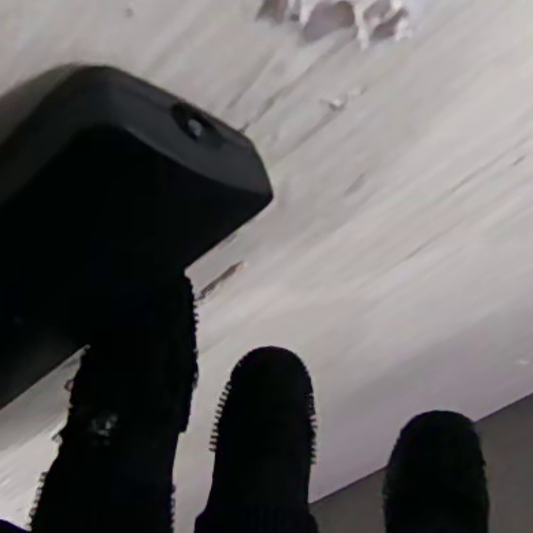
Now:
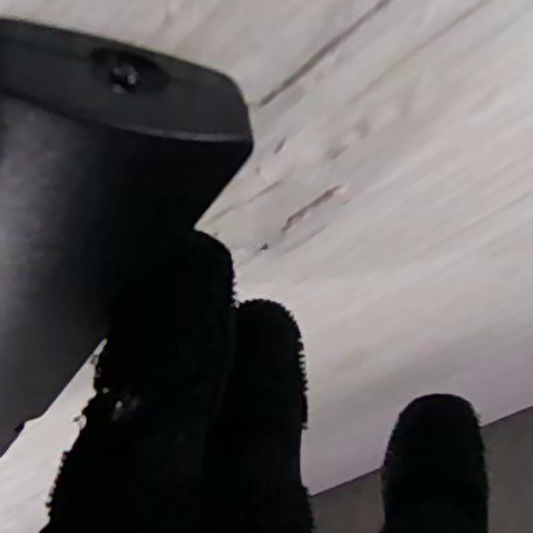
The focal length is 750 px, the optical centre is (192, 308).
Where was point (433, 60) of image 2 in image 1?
[291, 166]
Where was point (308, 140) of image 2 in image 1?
hidden
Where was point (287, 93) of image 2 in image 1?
hidden
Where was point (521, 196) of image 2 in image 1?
[412, 251]
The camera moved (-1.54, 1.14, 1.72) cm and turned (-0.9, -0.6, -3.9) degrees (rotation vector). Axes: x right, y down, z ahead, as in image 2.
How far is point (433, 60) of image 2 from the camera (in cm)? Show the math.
Match in image 1: (291, 166)
Lens distortion: small
With the camera's turn undone = (291, 166) rotated by (0.9, 0.6, 3.9) degrees = (309, 161)
Disparity in x = 309 - 433 = -124 px
Pixels from centre = 309 - 192 = 117 px
Depth = (focal length · move right - pixels from centre · move ahead) / disparity = (750 · (-1.54) - 117 · 1.72) / (-124) = (-1155 - 201.24) / (-124) = -1356.24 / (-124) = 10.9 cm
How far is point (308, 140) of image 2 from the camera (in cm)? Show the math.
Match in image 1: hidden, so can't triangulate
Depth by eye ≈ 11.8 cm
